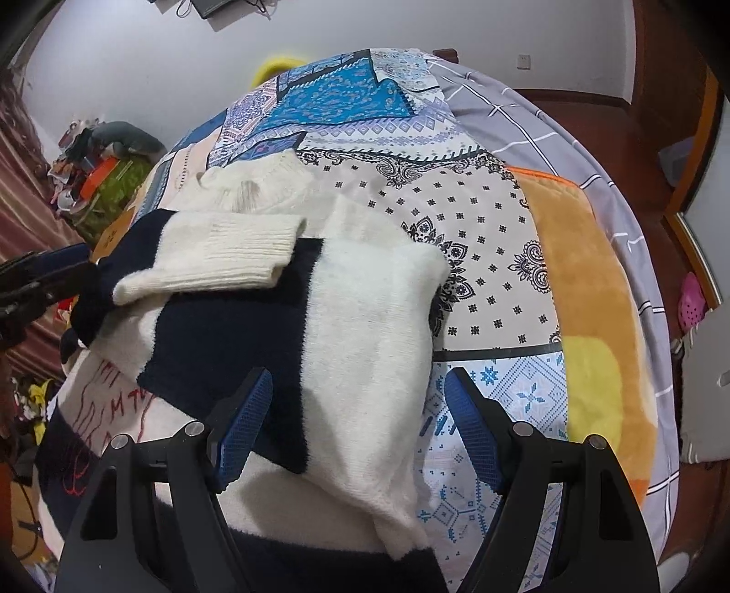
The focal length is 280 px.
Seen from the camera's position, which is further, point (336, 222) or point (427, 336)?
point (336, 222)

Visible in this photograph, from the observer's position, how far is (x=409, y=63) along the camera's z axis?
43.7cm

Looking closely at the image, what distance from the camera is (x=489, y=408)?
0.272 feet

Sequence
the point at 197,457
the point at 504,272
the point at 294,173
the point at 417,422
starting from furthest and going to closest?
1. the point at 294,173
2. the point at 504,272
3. the point at 417,422
4. the point at 197,457

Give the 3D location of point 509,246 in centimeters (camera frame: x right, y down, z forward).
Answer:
(12.2, -4.2, 21.3)

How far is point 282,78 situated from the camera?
0.512m

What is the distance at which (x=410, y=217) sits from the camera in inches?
9.46

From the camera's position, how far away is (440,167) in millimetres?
260

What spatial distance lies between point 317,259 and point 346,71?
19.79 inches

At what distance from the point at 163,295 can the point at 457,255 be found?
0.221 m

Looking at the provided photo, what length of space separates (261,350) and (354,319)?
53 millimetres

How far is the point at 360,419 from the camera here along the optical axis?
0.134 metres

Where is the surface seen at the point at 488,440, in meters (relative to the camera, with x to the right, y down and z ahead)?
(0.038, 0.043, 0.071)

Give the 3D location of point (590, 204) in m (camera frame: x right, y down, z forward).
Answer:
(0.251, -0.104, 0.227)

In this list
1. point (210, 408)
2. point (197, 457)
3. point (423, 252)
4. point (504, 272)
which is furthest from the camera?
point (504, 272)

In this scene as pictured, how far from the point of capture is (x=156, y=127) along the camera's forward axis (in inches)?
43.84

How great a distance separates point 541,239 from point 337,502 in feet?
0.794

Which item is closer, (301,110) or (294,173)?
(294,173)

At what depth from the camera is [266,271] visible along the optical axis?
14.5 centimetres

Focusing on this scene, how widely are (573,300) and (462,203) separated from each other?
126 mm

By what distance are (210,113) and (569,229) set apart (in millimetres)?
1711

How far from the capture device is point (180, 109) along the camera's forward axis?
107.2 centimetres

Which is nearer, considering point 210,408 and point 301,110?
point 210,408
